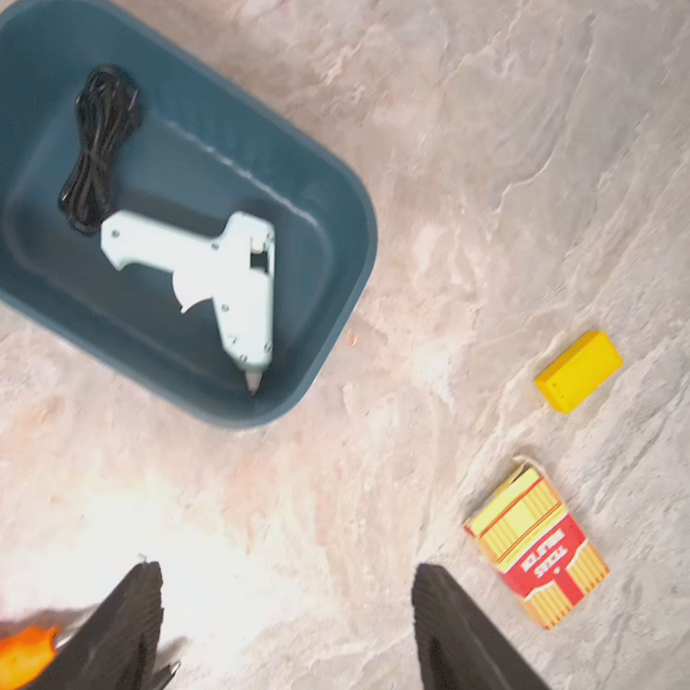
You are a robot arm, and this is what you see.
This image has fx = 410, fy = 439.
Query: Estimate the width of the yellow block seen at (x=587, y=364): is it below 50 mm? (yes/no)
Result: Yes.
Query: Someone wants to drag the yellow block seen at (x=587, y=364) to the teal storage box seen at (x=212, y=157). Do they drag it right or left in the picture?
Result: Left.
Query: Quick one: in the image, is the yellow block seen at (x=587, y=364) down or up from the teal storage box seen at (x=212, y=157)?
Result: Down.
